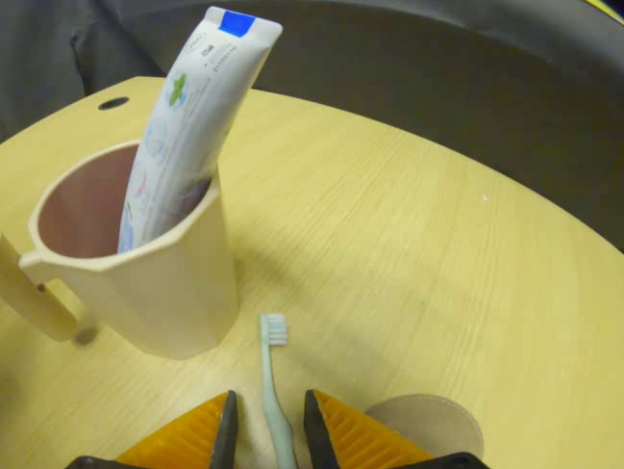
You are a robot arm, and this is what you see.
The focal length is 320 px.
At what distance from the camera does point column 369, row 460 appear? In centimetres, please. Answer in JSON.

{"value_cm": 7.4}

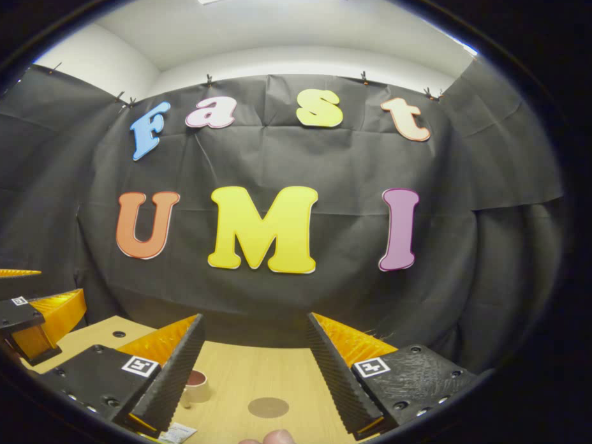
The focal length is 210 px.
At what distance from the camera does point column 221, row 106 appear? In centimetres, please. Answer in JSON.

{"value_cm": 74.7}

